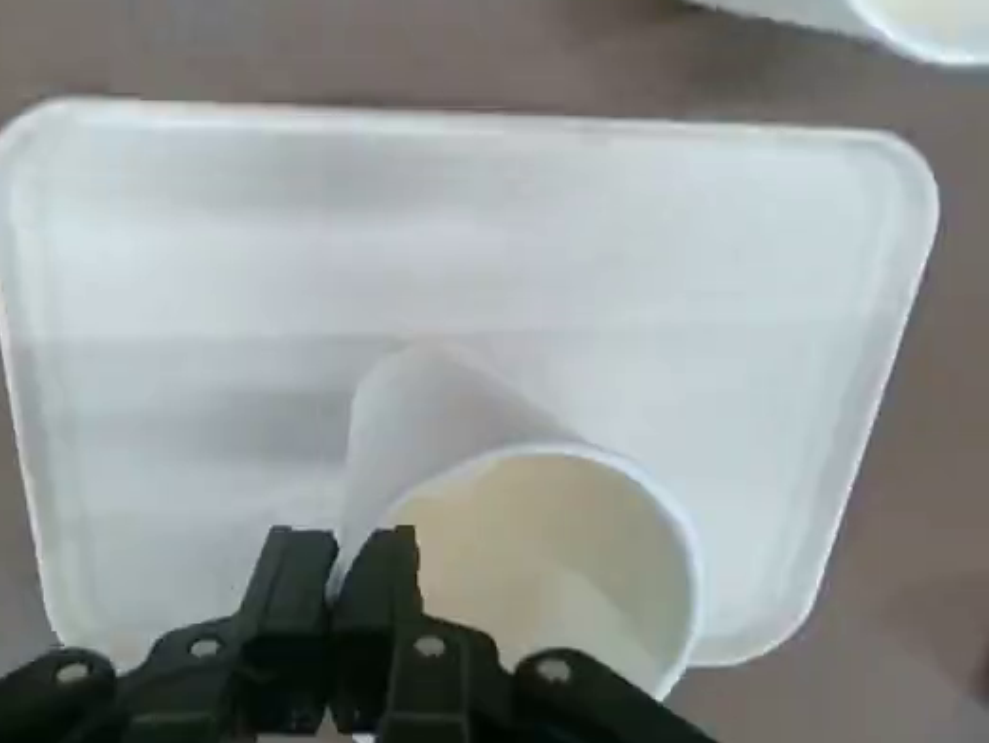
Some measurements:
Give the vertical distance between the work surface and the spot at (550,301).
0.0in
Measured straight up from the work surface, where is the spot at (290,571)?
5.3in
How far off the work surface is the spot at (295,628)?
5.9in
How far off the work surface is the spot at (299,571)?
5.3in
